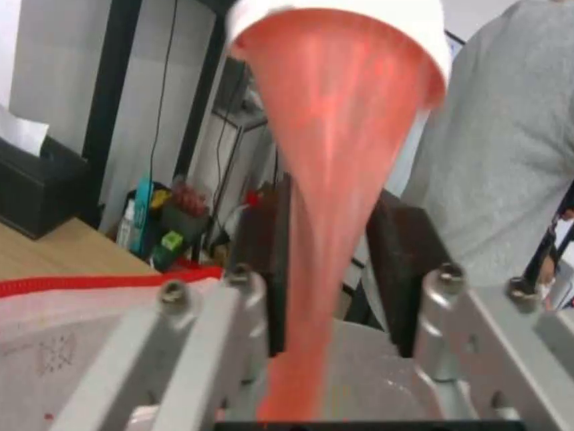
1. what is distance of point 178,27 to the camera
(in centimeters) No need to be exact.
101
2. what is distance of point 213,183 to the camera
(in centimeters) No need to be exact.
166
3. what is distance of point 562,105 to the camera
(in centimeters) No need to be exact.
52
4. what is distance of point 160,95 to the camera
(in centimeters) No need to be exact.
108
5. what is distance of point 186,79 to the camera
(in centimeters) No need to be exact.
117
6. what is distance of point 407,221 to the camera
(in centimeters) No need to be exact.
10
